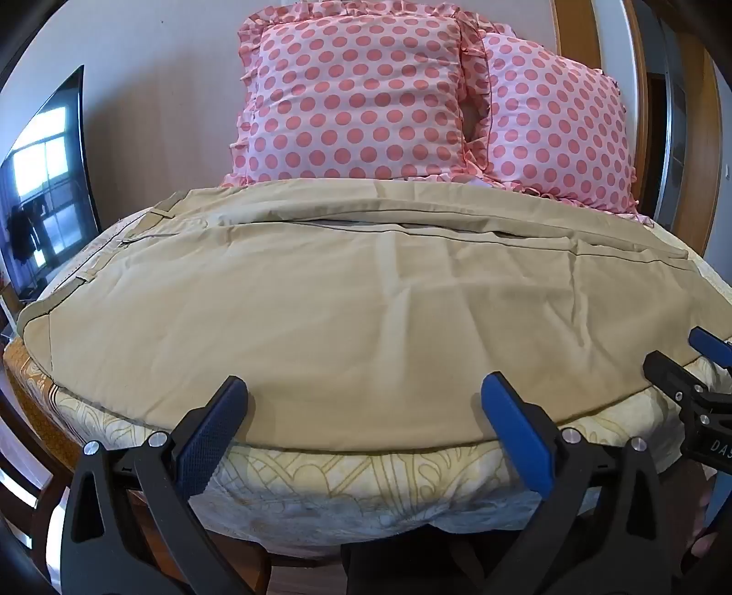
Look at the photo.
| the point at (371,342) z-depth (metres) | 0.140 |
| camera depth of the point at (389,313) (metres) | 0.158 |
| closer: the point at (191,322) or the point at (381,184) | point at (191,322) |
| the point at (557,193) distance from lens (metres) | 0.436 |
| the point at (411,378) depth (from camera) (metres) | 0.121 |
